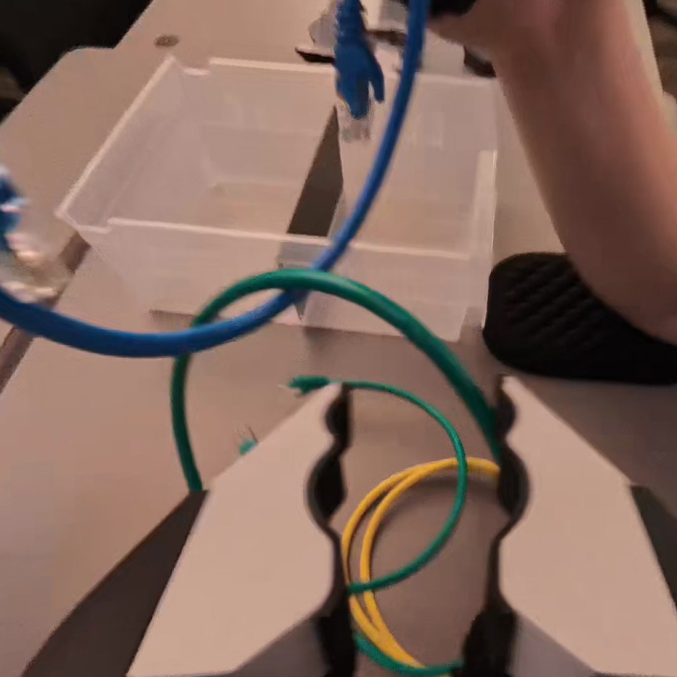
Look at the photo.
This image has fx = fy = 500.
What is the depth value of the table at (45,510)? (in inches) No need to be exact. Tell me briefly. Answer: Roughly 14 inches from the viewpoint.
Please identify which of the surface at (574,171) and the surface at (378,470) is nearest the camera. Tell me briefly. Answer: The surface at (574,171) is closer.
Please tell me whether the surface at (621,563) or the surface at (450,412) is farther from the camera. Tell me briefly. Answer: I think the surface at (450,412).
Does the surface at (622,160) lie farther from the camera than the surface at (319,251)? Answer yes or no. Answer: no
